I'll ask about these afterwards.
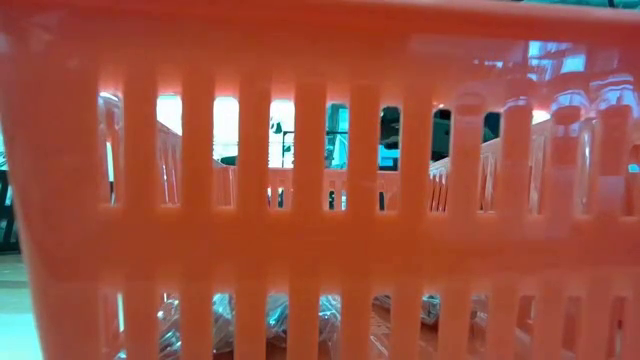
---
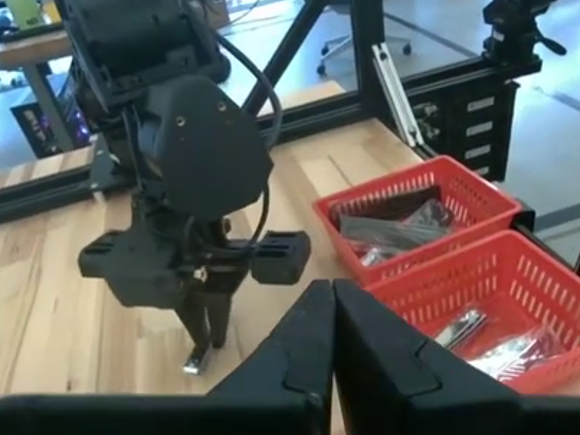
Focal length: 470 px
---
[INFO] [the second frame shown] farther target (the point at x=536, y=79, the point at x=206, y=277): The point at x=536, y=79
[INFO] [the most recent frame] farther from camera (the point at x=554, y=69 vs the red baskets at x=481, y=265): The point at x=554, y=69
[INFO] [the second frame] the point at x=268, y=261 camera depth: 34.1 centimetres
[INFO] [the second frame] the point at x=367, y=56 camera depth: 65.1 centimetres
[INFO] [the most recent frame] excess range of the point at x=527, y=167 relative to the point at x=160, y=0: 165.6 centimetres
